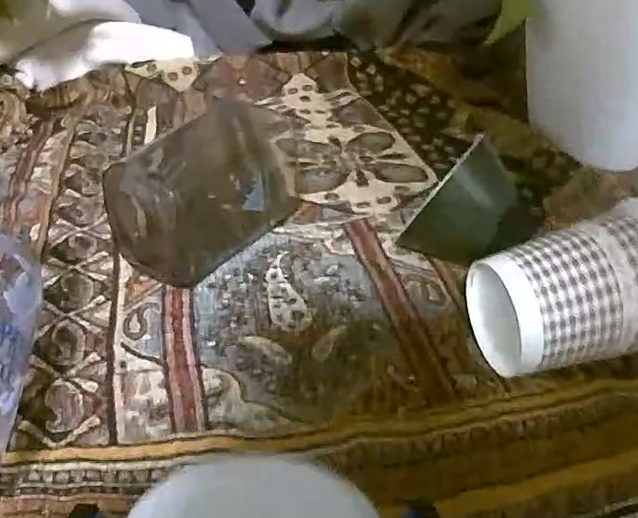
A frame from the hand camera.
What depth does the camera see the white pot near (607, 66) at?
35.8 centimeters
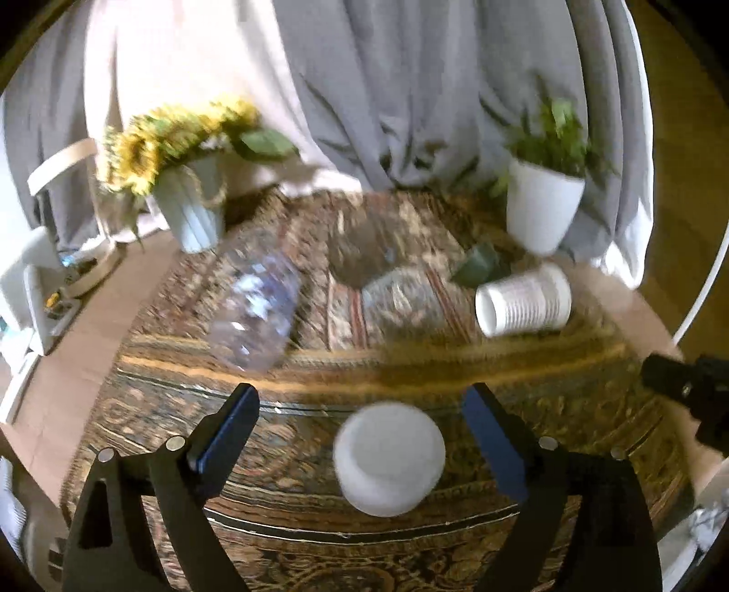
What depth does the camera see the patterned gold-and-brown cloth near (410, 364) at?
25.7 centimeters
